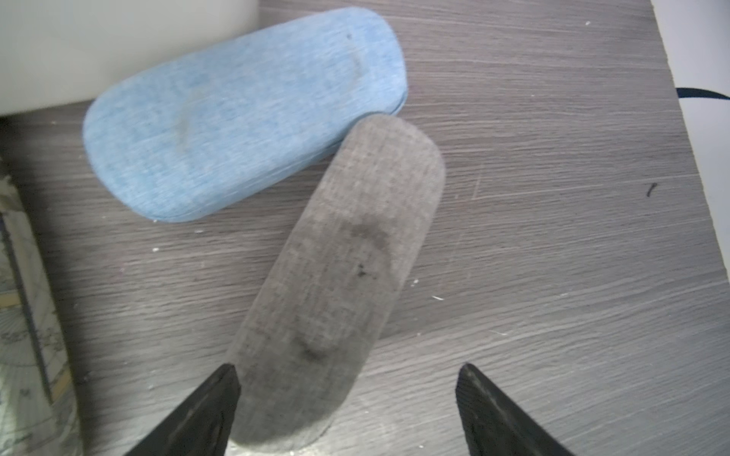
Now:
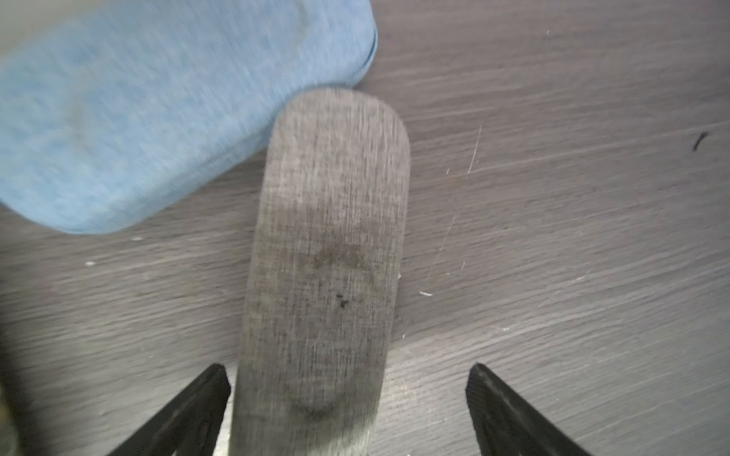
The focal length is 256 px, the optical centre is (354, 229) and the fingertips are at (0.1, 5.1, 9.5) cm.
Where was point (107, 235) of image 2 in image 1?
[176, 225]
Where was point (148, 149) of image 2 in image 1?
[232, 156]
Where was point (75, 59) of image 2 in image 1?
[189, 83]
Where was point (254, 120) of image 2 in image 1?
[314, 142]
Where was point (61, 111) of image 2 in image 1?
[172, 120]
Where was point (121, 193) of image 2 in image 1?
[204, 188]
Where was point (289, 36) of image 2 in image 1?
[346, 82]
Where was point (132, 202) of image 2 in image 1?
[209, 197]
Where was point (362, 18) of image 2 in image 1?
[399, 74]
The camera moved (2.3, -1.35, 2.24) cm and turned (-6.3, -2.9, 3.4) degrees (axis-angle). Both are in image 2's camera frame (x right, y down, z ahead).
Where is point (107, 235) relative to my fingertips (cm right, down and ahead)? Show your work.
Match in image 1: (176, 225)
Lens distortion: small
Corrected for the turn = (176, 225) rotated by (6.3, 2.9, -3.4) degrees = (193, 207)
Parallax in x = 193 − 107 = 86 px
Pixels from centre = 193 − 354 = -161 px
Depth = (focal length × move right − pixels from centre × move ahead) ÷ parallax = (256 × 2.3 − (-161) × 2.24) ÷ 86 = (588.8 − (-360.64)) ÷ 86 = 949.44 ÷ 86 = 11.0 cm
Right of the camera = (x − centre x) × depth ÷ focal length = (107 − 354) × 11.0 ÷ 256 = -10.6 cm
Down from the camera = (y − centre y) × depth ÷ focal length = (235 − 229) × 11.0 ÷ 256 = 0.3 cm
Offset = (right, down, depth) − fingertips = (-10.6, 0.3, 11.0) − (0.1, 5.1, 9.5) = (-10.7, -4.8, 1.5) cm
Between the fingers? no
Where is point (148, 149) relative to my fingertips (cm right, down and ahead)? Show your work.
Match in image 1: (232, 156)
Lens distortion: small
Corrected for the turn = (232, 156) rotated by (6.3, 2.9, -3.4) degrees = (238, 134)
Parallax in x = 238 − 148 = 90 px
Pixels from centre = 238 − 354 = -116 px
Depth = (focal length × move right − pixels from centre × move ahead) ÷ parallax = (256 × 2.3 − (-116) × 2.24) ÷ 90 = (588.8 − (-259.84)) ÷ 90 = 848.64 ÷ 90 = 9.4 cm
Right of the camera = (x − centre x) × depth ÷ focal length = (148 − 354) × 9.4 ÷ 256 = -7.6 cm
Down from the camera = (y − centre y) × depth ÷ focal length = (149 − 229) × 9.4 ÷ 256 = -2.9 cm
Offset = (right, down, depth) − fingertips = (-7.6, -2.9, 9.4) − (0.1, 5.1, 9.5) = (-7.7, -8.0, -0.1) cm
Between the fingers? no
